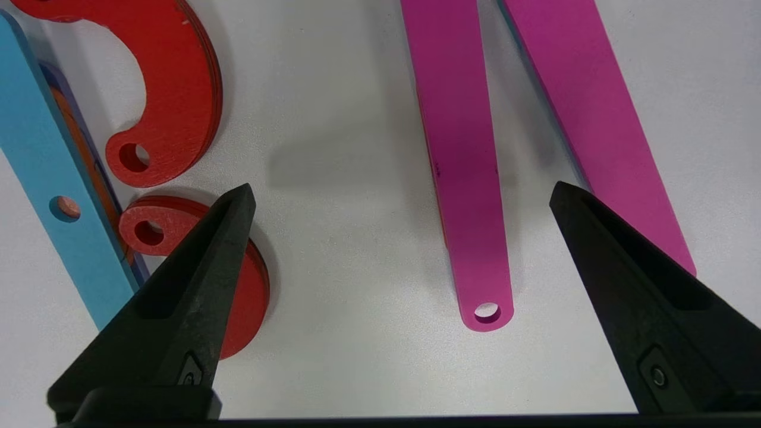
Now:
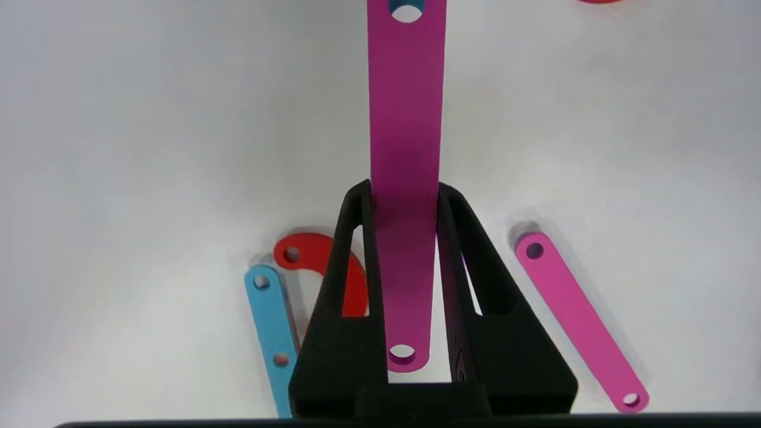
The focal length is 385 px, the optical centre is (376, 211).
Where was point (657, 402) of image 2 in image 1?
hidden
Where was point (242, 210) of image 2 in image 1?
out of view
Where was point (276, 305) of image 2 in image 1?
[34, 99]
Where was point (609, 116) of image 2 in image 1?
out of view
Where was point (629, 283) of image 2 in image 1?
[699, 75]
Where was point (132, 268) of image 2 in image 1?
out of view
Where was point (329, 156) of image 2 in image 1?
out of view
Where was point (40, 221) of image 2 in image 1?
out of view
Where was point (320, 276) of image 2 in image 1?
[125, 50]
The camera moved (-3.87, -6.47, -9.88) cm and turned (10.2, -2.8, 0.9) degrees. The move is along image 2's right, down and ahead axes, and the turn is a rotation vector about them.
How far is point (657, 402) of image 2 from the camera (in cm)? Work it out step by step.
Match in image 1: hidden, so can't triangulate
Depth by eye ≈ 23.5 cm
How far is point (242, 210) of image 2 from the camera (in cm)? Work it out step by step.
Match in image 1: out of view, so can't triangulate
Depth by eye ≈ 22.0 cm
